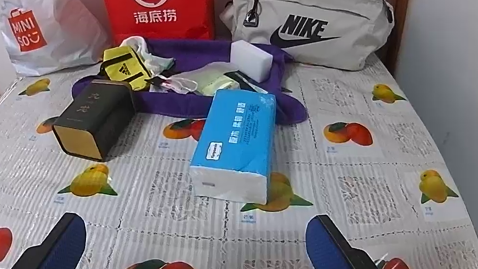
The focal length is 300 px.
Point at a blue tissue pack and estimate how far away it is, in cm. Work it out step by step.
Location: (231, 158)
Opposite edges: (199, 141), (271, 149)
Span in the image = sqrt((271 - 199)^2 + (149 - 141)^2) = 72 px
True span: about 8.5 cm
Distance = focal length * true span / span in the image = 300 * 8.5 / 72 = 35.4 cm
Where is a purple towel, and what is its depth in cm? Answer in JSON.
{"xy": [194, 54], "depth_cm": 62.1}
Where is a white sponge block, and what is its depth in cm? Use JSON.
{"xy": [247, 58], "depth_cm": 52.2}
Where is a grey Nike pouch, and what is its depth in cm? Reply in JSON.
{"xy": [325, 25], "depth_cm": 52.6}
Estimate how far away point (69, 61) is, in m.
0.61
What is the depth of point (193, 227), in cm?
32.7
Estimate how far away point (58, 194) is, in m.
0.37
